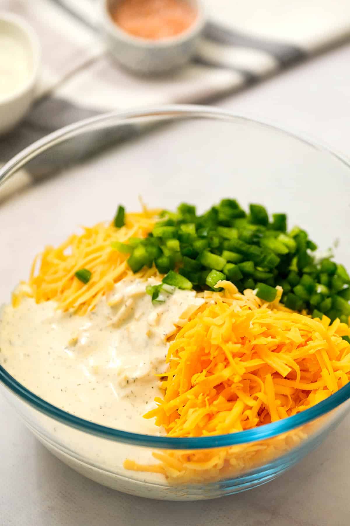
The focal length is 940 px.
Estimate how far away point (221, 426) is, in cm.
45.2
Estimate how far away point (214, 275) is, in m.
0.513
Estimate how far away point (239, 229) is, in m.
0.559
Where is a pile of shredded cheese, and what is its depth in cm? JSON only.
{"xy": [86, 257], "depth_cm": 53.8}
